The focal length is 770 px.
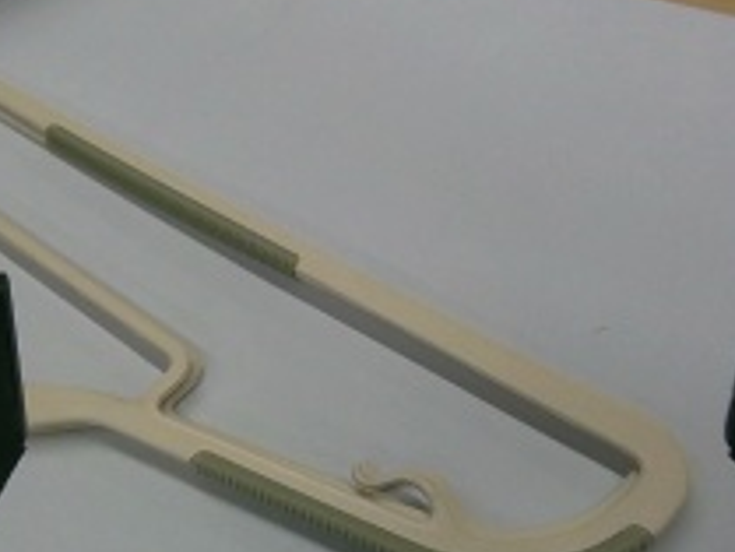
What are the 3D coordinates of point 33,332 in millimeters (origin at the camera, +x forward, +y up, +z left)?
(260, -20, 117)

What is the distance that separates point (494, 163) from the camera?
31.3 cm

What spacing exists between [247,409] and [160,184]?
11.8cm

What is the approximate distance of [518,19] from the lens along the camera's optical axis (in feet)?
1.291

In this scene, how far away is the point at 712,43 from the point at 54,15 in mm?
351

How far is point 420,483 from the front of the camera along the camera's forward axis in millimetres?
213

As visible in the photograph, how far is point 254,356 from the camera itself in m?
0.248

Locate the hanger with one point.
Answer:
[265,290]

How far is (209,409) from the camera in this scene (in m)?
0.235

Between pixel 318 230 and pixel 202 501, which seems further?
pixel 318 230

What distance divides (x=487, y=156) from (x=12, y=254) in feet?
0.634

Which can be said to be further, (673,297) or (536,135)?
(536,135)

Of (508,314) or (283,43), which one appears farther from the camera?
(283,43)

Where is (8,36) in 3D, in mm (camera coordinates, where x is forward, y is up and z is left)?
(412, 135, 203)

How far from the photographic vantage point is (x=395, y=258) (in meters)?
0.278

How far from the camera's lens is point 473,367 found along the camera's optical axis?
24.2cm

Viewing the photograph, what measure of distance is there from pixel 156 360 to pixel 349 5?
0.819 feet

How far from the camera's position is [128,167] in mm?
316
